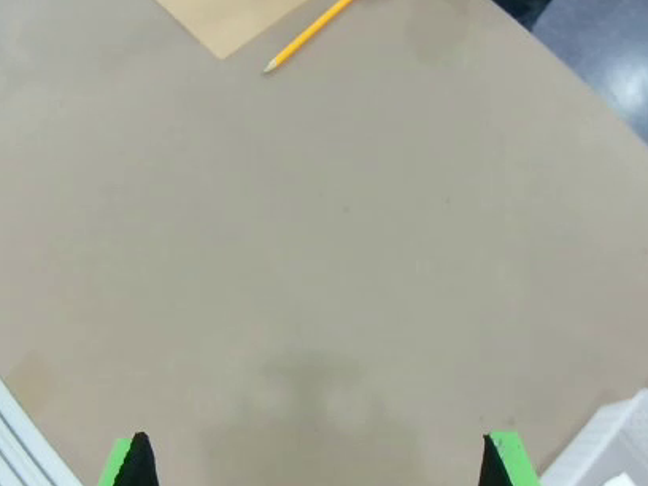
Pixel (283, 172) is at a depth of 19.5 inches.
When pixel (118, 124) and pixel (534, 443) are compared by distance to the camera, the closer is pixel (534, 443).
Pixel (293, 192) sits 19.3 inches from the camera.
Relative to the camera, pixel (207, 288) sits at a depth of 18.3 inches.
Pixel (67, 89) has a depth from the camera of 20.2 inches.
